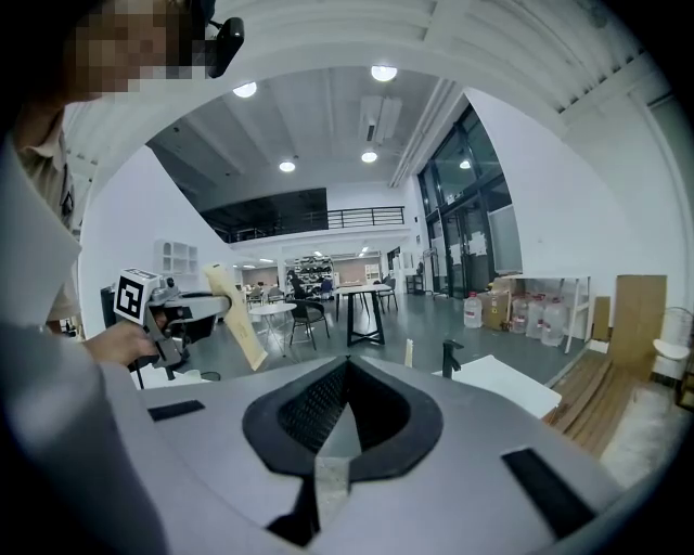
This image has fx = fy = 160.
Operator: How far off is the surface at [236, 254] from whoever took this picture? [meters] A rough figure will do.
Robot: approx. 6.3 m
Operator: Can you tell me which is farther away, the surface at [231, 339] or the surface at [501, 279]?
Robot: the surface at [231, 339]
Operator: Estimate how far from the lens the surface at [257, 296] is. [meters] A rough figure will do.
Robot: approx. 5.1 m
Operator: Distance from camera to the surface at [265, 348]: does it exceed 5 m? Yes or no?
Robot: no
